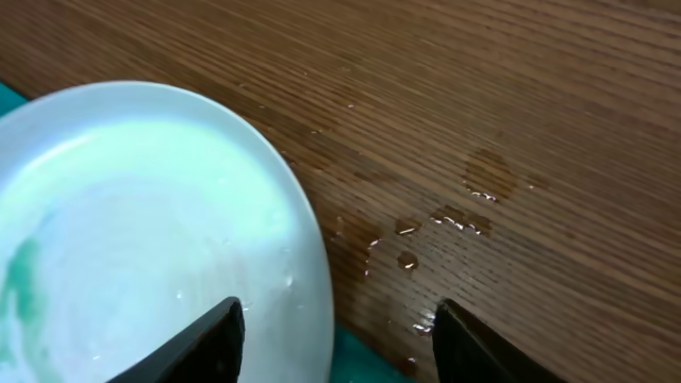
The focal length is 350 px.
- Point to a pale blue plate.
= (138, 234)
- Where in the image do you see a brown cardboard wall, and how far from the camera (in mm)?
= Can't see any brown cardboard wall
